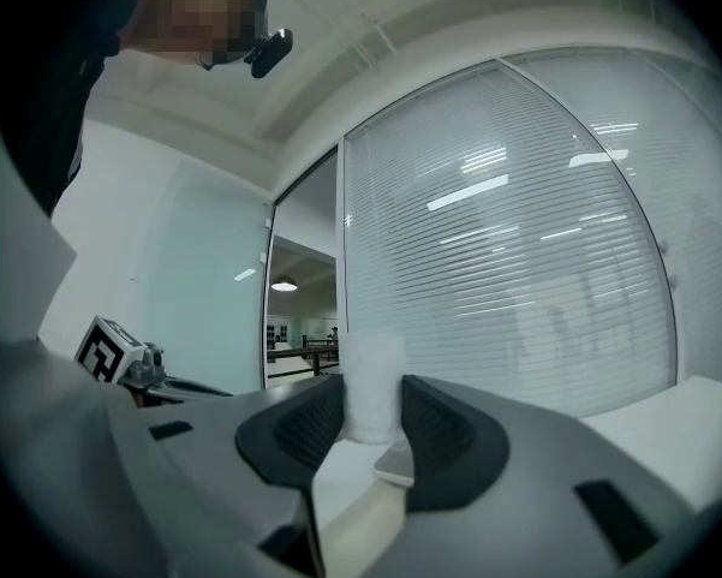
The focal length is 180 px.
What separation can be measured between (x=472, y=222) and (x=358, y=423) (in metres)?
0.579

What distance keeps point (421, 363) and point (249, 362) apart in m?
1.275

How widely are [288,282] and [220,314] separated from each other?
3143 mm

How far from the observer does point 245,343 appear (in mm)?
1212

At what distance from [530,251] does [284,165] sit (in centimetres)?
214.6

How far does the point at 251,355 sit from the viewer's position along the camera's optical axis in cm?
122.4

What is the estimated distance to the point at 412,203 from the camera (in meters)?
0.619

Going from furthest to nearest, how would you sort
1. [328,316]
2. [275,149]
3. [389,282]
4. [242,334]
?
[328,316]
[275,149]
[242,334]
[389,282]

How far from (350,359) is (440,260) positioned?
0.509 m

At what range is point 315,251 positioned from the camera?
2.425 m

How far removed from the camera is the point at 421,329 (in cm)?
52.6

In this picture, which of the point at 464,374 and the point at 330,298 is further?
the point at 330,298

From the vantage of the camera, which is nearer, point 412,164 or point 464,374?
point 464,374

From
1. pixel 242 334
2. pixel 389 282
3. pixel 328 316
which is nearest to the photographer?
pixel 389 282

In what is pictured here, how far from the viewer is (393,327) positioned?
0.587 metres

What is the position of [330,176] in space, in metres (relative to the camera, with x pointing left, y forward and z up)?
(0.365, 1.924, 1.328)

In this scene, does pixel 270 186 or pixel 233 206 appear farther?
pixel 270 186

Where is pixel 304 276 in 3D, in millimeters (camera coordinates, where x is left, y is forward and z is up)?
(1380, 4331, 293)

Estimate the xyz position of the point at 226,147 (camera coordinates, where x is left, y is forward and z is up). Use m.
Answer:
(1.414, 1.350, 1.459)

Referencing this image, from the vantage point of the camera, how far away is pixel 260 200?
1.498 meters

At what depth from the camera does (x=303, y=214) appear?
2323mm

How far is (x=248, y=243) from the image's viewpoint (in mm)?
1366

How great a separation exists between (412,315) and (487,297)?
0.226m
